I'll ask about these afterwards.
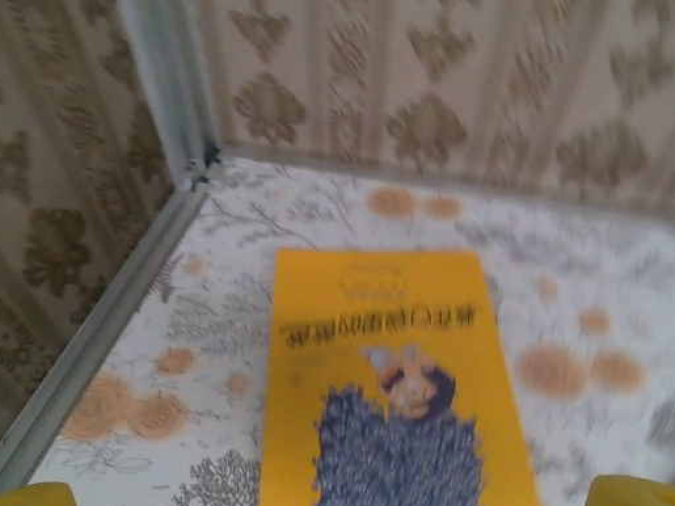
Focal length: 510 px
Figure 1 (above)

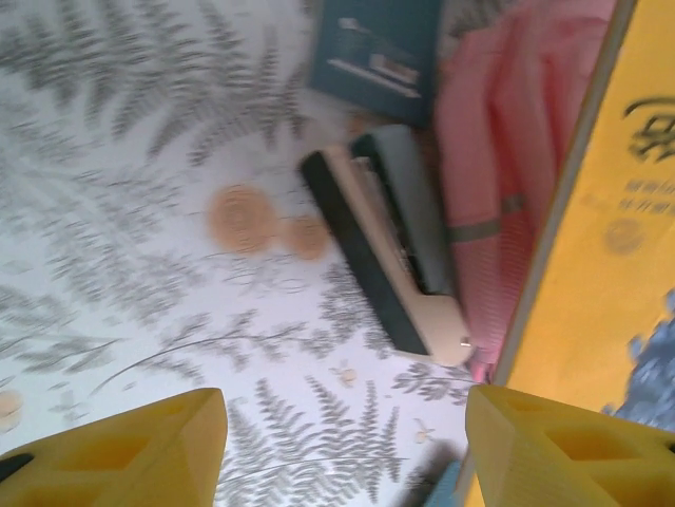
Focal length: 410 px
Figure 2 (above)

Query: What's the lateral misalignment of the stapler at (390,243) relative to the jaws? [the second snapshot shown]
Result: My estimate is 2.6 centimetres to the right.
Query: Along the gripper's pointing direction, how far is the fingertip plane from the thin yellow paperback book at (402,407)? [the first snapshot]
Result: It's 17.0 centimetres.
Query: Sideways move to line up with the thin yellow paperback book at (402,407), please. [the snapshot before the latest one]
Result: 4.4 centimetres to the right or so.
